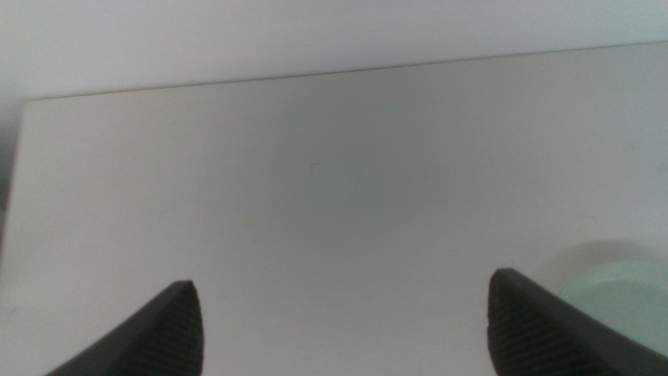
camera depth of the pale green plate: 17.5 inches
